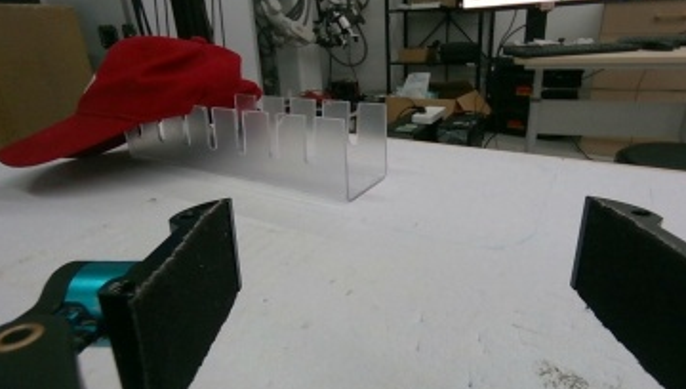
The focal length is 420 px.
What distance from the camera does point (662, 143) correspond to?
1112 millimetres

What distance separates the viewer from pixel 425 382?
0.536ft

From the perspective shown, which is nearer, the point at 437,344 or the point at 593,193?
the point at 437,344

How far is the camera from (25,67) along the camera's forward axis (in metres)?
1.631

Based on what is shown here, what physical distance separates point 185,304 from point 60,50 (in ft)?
6.784

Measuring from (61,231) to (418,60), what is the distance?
2996 millimetres

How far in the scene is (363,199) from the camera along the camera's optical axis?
1.099 ft

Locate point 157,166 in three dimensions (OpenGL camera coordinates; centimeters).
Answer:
(-19.7, 2.9, -44.9)

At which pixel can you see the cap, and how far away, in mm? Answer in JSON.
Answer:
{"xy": [138, 94], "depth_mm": 377}

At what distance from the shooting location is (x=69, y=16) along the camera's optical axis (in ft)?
5.674

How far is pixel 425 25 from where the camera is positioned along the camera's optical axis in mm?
3167

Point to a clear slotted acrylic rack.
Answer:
(273, 142)

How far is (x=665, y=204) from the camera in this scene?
0.959 feet

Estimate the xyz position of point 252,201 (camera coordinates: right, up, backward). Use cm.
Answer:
(-7.4, -0.6, -34.6)

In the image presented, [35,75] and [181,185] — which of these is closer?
[181,185]

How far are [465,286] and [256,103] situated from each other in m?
0.278

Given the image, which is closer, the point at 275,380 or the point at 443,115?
the point at 275,380

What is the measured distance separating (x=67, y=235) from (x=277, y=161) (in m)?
0.163

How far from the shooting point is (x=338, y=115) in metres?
0.377
